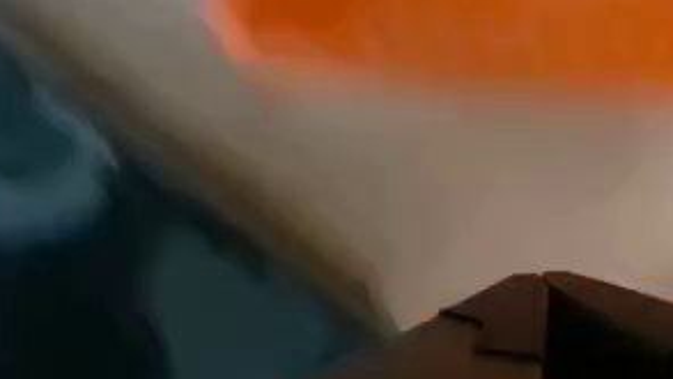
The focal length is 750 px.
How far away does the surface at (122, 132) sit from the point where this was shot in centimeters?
Roughly 16.8 centimeters from the viewpoint.
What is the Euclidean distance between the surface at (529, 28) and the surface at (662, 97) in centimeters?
That's roughly 3.3 centimeters.
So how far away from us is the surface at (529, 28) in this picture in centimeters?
About 15.0 centimeters.
